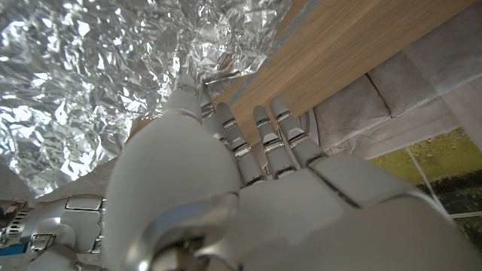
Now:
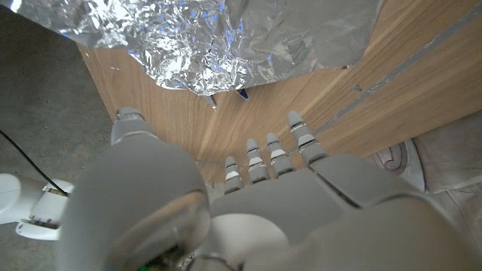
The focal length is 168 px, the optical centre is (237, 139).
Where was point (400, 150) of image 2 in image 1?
[305, 119]
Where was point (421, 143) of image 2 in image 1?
[318, 112]
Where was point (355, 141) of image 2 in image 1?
[270, 111]
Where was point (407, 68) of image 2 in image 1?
[292, 35]
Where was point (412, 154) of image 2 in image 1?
[313, 122]
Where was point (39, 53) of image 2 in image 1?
out of view
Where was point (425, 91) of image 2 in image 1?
[311, 61]
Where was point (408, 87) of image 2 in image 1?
[298, 55]
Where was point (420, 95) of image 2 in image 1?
[309, 65]
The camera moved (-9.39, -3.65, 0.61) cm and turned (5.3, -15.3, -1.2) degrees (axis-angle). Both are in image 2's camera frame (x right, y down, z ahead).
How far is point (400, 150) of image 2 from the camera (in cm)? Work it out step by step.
In image 1: (305, 119)
Lens distortion: small
Without the rotation = (305, 119) rotated by (-5.3, 15.3, 1.2) degrees = (365, 135)
Parallax in x = 365 - 400 = -35 px
Pixels from centre = 365 - 237 = 128 px
Depth = (focal length * move right - pixels from centre * move ahead) / parallax = (168 * (-9.39) - 128 * 0.61) / (-35) = (-1577.52 - 78.08) / (-35) = -1655.6 / (-35) = 47.3 cm
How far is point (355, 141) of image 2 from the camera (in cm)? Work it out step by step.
In image 1: (270, 111)
Lens distortion: small
Without the rotation = (270, 111) rotated by (-5.3, 15.3, 1.2) degrees = (320, 126)
Parallax in x = 320 - 355 = -35 px
Pixels from centre = 320 - 237 = 83 px
Depth = (focal length * move right - pixels from centre * move ahead) / parallax = (168 * (-9.39) - 83 * 0.61) / (-35) = (-1577.52 - 50.63) / (-35) = -1628.15 / (-35) = 46.5 cm
